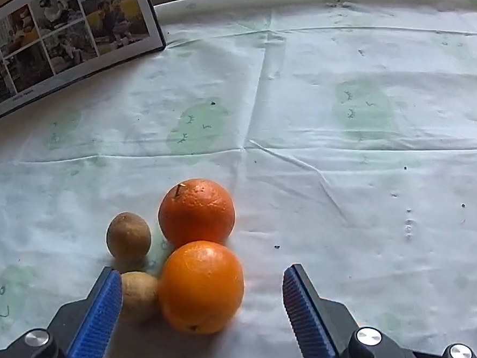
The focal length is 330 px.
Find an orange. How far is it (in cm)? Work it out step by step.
Position in the image: (200, 289)
Edges: (160, 277), (242, 296)
Apparent size = √((242 − 160)² + (296 − 277)²) = 84 px
Actual size ≈ 3.5 cm
Distance = focal length × actual size / apparent size = 330 × 3.5 / 84 = 13.8 cm
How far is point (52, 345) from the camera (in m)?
0.07
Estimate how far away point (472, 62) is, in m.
0.21
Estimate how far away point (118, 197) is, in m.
0.22
